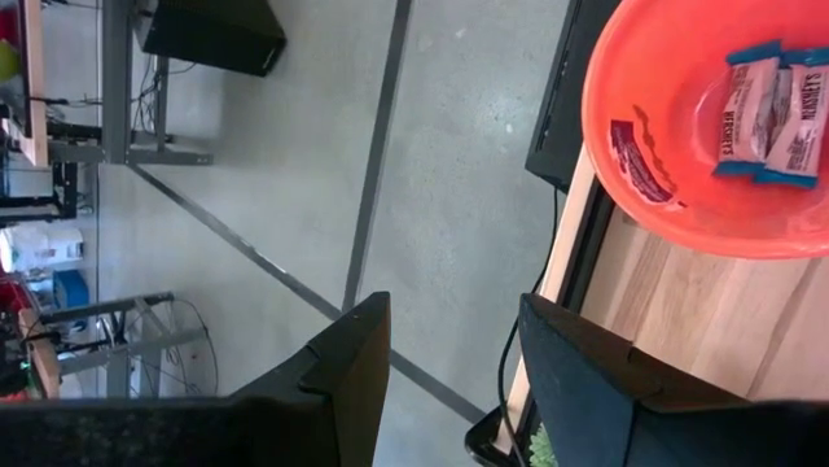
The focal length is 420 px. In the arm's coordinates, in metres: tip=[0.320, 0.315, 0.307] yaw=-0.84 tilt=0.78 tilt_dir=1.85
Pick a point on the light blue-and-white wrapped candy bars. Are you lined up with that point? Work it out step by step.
Light blue-and-white wrapped candy bars: at (773, 105)
Where the gripper would land, going straight down: (683, 249)
Gap right in the image ≈ 0.055 m
Gap up in the image ≈ 0.100 m
Image right, in the arm's axes = (cos(yaw), sin(yaw)) = (cos(-0.84), sin(-0.84)) = (0.667, -0.745)
Image up, in the arm's axes = (-sin(yaw), cos(yaw)) = (0.745, 0.667)
Move = gap right × image right + gap up × image up = 0.055 × (0.667, -0.745) + 0.100 × (0.745, 0.667) = (0.111, 0.026) m
Target = tip + move = (0.320, 0.315) + (0.111, 0.026) = (0.431, 0.341) m
Length of the move = √(0.111² + 0.026²) = 0.114 m
Lined up (within 0.02 m)? 0.114 ≥ 0.02, so no
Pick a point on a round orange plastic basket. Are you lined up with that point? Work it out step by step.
Round orange plastic basket: at (648, 195)
Where the gripper would land, going straight down: (683, 249)
Gap right in the image ≈ -0.001 m
Gap up in the image ≈ 0.038 m
Image right, in the arm's axes = (cos(yaw), sin(yaw)) = (cos(-0.84), sin(-0.84)) = (0.667, -0.745)
Image up, in the arm's axes = (-sin(yaw), cos(yaw)) = (0.745, 0.667)
Move = gap right × image right + gap up × image up = -0.001 × (0.667, -0.745) + 0.038 × (0.745, 0.667) = (0.028, 0.026) m
Target = tip + move = (0.320, 0.315) + (0.028, 0.026) = (0.348, 0.341) m
Length of the move = √(0.028² + 0.026²) = 0.038 m
Lined up (within 0.02 m)? 0.038 ≥ 0.02, so no
